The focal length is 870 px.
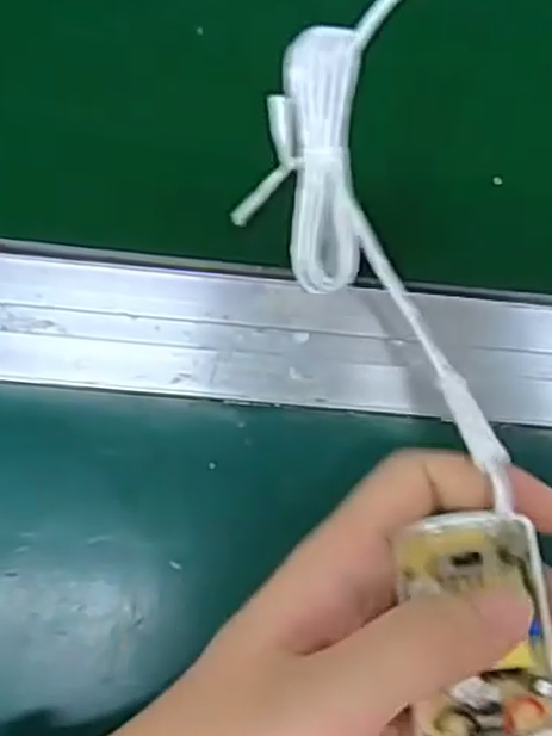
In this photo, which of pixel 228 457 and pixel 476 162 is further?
pixel 476 162

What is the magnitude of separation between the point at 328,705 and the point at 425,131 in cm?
20.7

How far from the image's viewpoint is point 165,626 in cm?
26.7

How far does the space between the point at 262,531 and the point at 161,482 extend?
0.04m

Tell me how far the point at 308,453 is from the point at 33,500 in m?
0.09

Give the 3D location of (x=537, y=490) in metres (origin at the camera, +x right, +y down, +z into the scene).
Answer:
(0.072, 0.034, 0.235)

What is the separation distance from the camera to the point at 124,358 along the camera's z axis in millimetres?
280

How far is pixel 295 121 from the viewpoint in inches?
10.60

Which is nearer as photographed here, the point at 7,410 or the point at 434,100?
the point at 7,410

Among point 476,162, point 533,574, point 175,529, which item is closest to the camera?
point 533,574

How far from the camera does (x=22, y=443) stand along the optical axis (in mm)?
274

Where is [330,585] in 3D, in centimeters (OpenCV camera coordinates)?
(1.4, 5.5, 21.5)

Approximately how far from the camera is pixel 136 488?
27.3 centimetres

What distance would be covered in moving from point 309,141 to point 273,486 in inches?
4.15

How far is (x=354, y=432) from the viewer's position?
278 mm

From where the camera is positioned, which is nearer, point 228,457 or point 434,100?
point 228,457

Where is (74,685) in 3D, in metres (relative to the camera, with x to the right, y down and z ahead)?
(-0.063, 0.099, 0.266)

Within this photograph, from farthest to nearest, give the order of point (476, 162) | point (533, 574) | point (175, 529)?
point (476, 162) > point (175, 529) > point (533, 574)

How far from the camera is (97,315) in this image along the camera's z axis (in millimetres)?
289

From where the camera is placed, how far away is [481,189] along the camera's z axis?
305 millimetres

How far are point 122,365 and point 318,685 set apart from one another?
0.13 metres

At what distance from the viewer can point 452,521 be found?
235 mm

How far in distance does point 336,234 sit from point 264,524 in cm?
9.3
